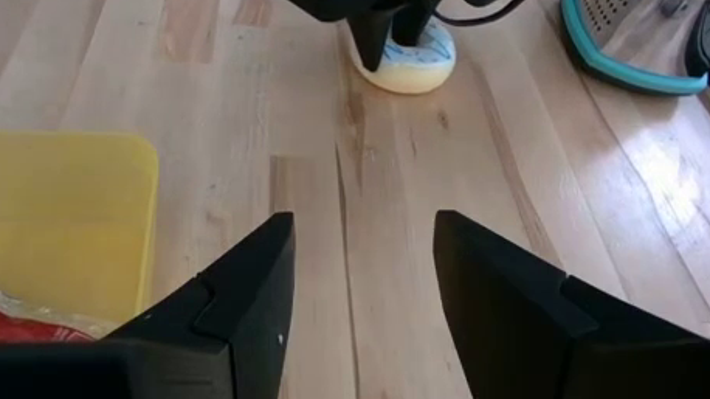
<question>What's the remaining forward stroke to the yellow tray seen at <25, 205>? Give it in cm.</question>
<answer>Around 13.8 centimetres</answer>
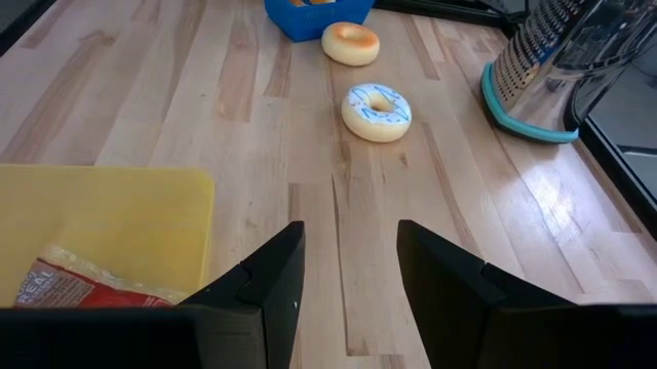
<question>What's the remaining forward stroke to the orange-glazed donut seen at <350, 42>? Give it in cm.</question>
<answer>Around 39.9 centimetres</answer>
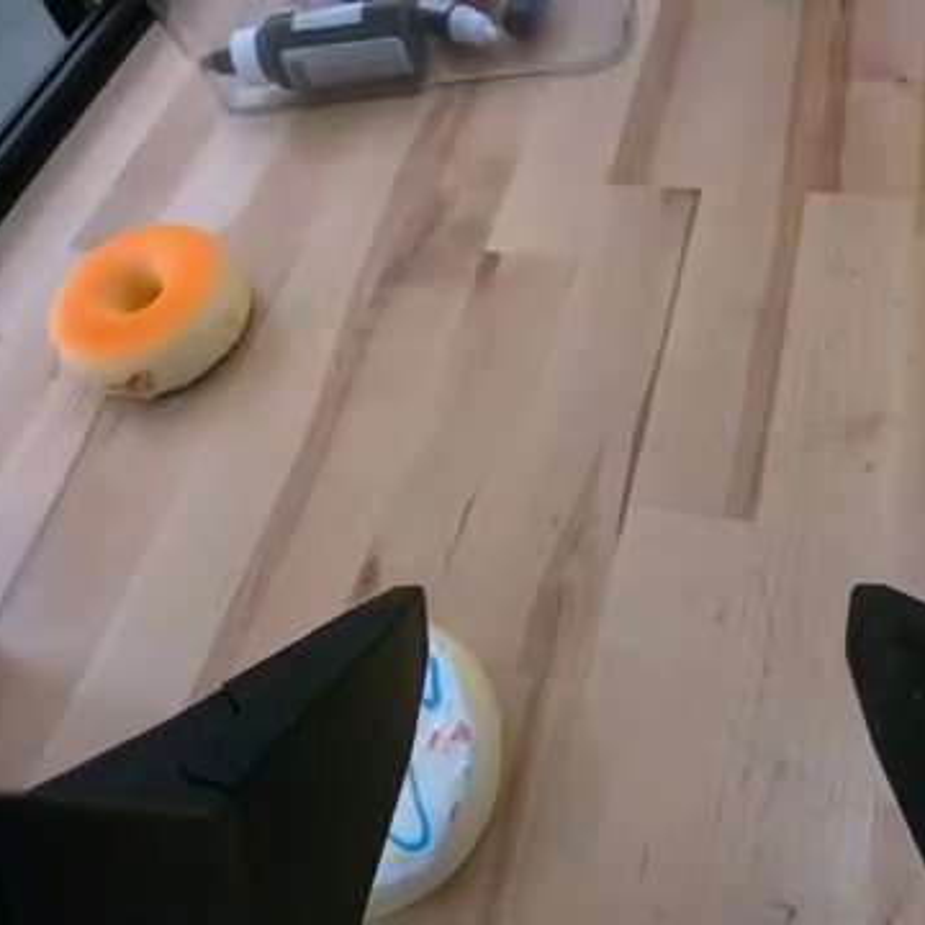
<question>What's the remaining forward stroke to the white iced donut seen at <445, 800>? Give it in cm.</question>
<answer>Around 8.0 centimetres</answer>
